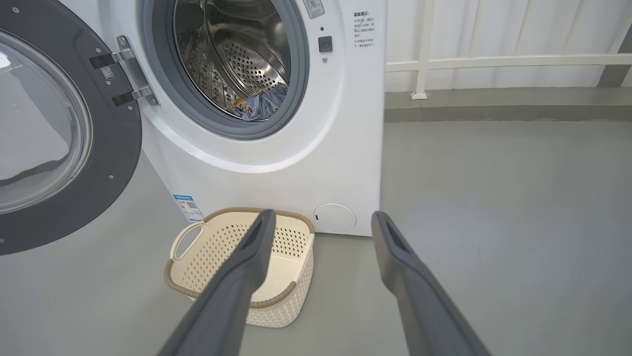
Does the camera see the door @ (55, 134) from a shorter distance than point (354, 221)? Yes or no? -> Yes.
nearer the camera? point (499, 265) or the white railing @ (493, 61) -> Point (499, 265).
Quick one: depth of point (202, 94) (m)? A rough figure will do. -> 0.55 m.
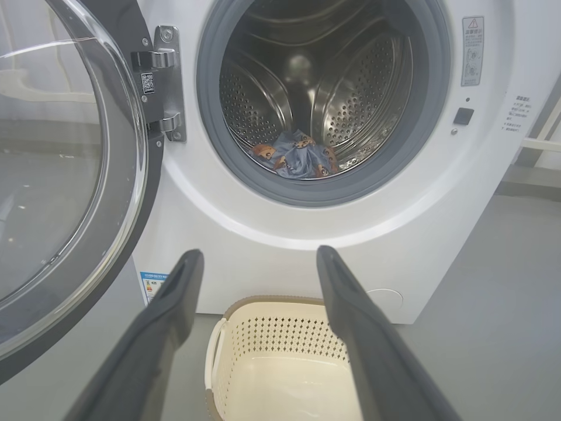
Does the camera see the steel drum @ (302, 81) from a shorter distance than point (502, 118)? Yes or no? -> No.
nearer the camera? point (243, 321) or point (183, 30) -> Point (183, 30).
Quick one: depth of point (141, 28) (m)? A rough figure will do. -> 0.27 m.
